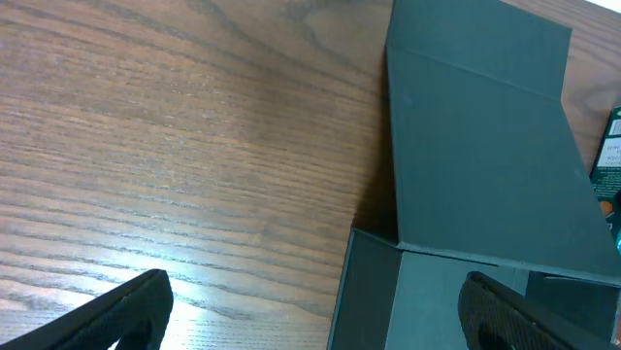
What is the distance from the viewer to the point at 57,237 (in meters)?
0.221

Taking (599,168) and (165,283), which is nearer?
(165,283)

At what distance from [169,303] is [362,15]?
0.268 metres

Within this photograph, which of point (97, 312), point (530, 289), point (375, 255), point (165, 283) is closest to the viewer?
point (97, 312)

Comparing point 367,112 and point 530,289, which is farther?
point 530,289

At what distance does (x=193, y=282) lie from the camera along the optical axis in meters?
0.243

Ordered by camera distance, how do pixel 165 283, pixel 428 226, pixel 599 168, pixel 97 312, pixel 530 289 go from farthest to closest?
pixel 599 168 → pixel 530 289 → pixel 428 226 → pixel 165 283 → pixel 97 312

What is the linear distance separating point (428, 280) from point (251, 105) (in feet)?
0.729

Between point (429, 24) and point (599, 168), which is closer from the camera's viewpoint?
point (429, 24)

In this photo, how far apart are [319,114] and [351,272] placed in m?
0.134

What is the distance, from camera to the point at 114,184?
22.9 cm

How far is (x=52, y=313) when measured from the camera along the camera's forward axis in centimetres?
22.0

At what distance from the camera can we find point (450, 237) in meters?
0.207

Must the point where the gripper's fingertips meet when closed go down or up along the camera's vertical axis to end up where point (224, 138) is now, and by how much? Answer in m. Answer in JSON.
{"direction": "up", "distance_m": 0.063}

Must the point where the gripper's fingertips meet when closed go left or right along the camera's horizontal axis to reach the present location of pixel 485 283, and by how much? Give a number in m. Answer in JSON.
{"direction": "right", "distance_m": 0.047}

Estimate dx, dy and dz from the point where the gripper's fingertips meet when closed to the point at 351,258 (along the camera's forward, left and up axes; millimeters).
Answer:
(170, -34, -35)

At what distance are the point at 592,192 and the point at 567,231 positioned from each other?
0.065m

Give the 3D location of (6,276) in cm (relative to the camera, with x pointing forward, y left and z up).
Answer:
(21.4, 21.0, -6.9)

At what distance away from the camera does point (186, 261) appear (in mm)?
241

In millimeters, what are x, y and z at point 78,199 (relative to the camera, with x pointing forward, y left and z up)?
(224, 169, -17)

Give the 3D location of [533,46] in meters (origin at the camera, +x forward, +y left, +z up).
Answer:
(0.319, -0.226, 0.133)

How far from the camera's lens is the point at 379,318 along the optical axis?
21.1cm

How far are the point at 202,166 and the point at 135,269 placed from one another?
0.091m

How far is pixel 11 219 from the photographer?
214 mm

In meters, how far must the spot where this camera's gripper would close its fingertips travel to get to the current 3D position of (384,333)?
0.135

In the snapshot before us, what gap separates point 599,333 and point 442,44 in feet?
0.887

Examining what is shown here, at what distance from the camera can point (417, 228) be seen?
0.669ft
